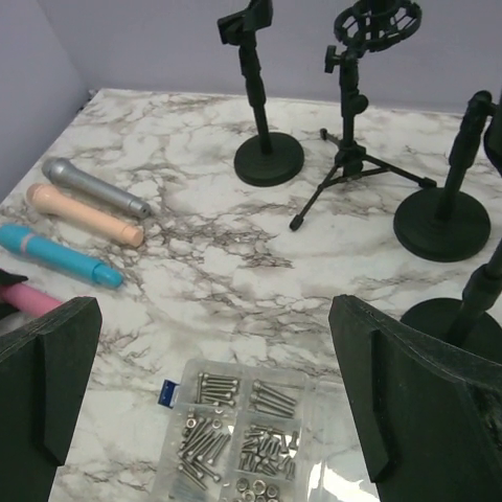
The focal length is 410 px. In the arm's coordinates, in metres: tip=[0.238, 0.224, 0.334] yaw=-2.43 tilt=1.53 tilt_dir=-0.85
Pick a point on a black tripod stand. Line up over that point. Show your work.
Black tripod stand: at (349, 159)
Spot straight below the gripper: (296, 469)
Gap right in the image ≈ 0.113 m
Gap up in the image ≈ 0.347 m
Image right, in the arm's axes = (cos(yaw), sin(yaw)) = (cos(-2.43), sin(-2.43)) = (-0.757, -0.653)
Image up, in the arm's axes = (-sin(yaw), cos(yaw)) = (0.653, -0.757)
Move = gap right × image right + gap up × image up = 0.113 × (-0.757, -0.653) + 0.347 × (0.653, -0.757) = (0.141, -0.336) m
New position = tip + move = (0.238, 0.224) + (0.141, -0.336) = (0.379, -0.112) m
Distance to move = √(0.141² + (-0.336)²) = 0.364 m
Lined up before moving (within 0.02 m)? 0.364 ≥ 0.02, so no
